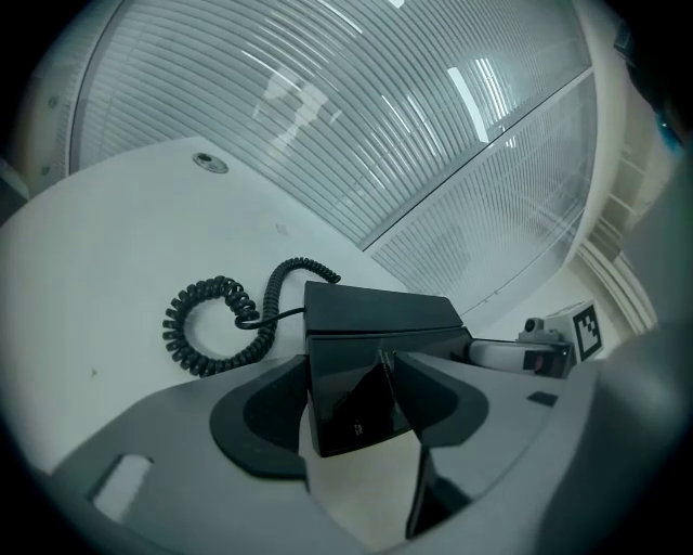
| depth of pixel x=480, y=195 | 44 cm |
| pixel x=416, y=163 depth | 36 cm |
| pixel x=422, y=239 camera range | 55 cm |
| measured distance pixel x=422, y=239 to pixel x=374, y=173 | 29 cm |
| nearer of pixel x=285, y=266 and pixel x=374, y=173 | Pixel x=285, y=266 |
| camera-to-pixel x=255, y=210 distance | 22 cm |
